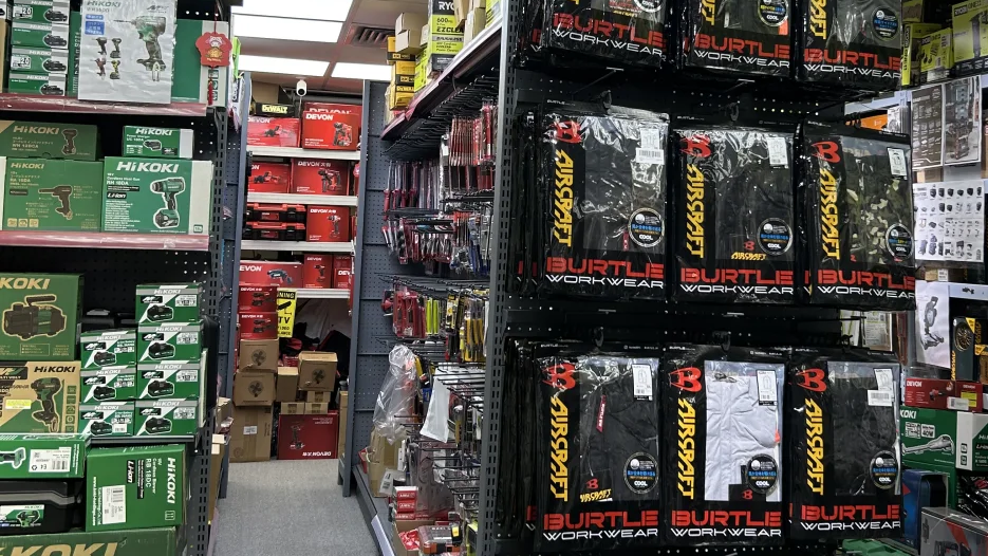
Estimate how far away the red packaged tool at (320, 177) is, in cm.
740.2
